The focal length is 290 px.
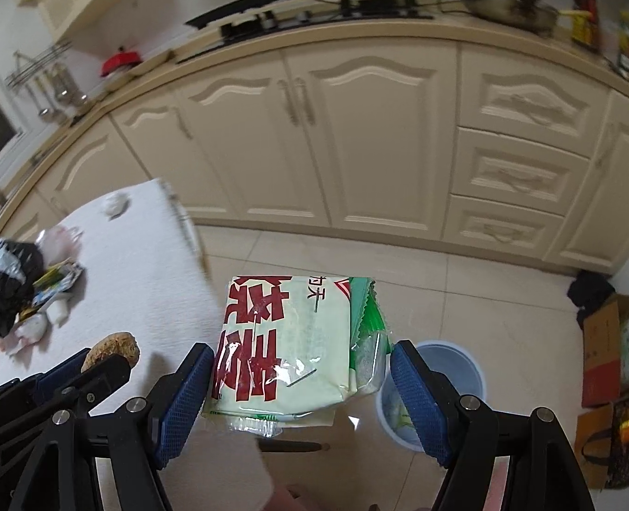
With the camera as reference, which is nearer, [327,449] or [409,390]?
[409,390]

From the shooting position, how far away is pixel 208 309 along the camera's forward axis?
7.69 inches

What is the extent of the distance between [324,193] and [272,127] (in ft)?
0.911

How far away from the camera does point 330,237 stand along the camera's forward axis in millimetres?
1122

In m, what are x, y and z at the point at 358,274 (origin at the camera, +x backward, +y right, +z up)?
(-1.003, 0.157, -0.067)

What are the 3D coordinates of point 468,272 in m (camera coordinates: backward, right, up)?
(-0.913, 0.546, -0.055)

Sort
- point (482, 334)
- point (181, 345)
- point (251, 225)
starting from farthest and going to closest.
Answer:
point (251, 225) → point (482, 334) → point (181, 345)

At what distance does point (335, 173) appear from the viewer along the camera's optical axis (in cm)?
83.4

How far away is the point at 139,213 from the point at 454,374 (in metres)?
0.730

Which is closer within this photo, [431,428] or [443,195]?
[431,428]

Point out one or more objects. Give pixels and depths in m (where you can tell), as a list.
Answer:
- black bag [1, 299]
- pale green packet [288, 341]: 0.094 m
- tiled floor [492, 290]: 0.853 m
- light blue bin [465, 371]: 0.554 m

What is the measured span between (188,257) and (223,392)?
0.164m

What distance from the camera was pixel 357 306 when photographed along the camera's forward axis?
0.334ft

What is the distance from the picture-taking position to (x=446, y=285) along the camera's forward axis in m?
0.906

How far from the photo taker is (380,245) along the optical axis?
3.466 feet

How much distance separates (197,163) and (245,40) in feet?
1.685

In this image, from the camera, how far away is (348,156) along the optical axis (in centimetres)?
76.2

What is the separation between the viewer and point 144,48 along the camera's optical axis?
1055 mm
